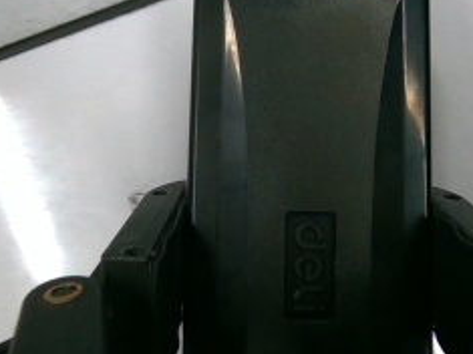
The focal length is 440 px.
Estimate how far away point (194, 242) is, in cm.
7.5
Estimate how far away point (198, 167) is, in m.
0.076
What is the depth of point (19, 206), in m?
0.111
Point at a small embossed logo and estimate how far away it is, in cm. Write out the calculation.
Position in the image: (310, 226)
Edges: (308, 317), (311, 212)
Size in pixels = √((311 - 308)² + (317 - 212)²) = 105 px
True size ≈ 1.8 cm
Distance = focal length · true size / size in pixels = 440 · 1.8 / 105 = 7.5 cm
